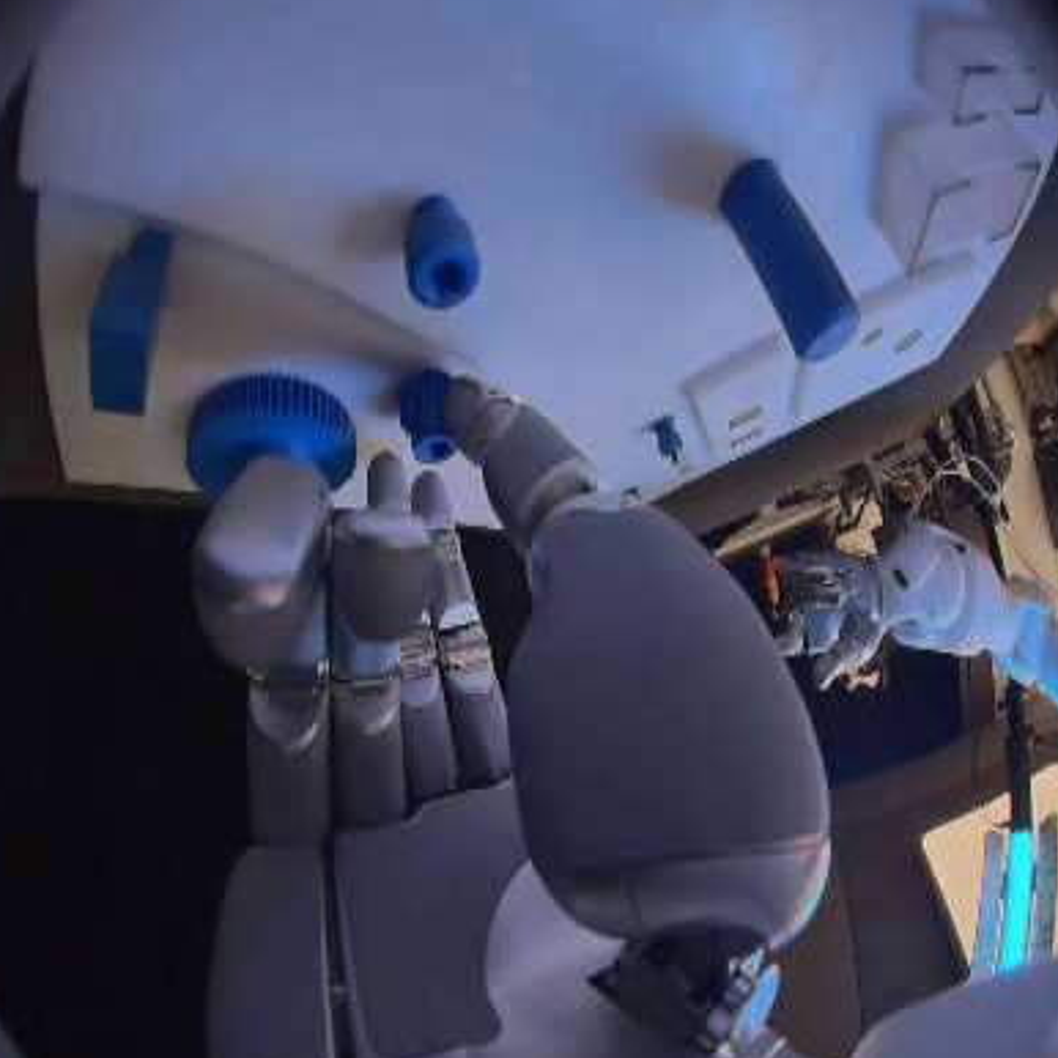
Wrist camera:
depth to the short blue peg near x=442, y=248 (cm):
5.0
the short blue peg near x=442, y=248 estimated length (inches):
0.7
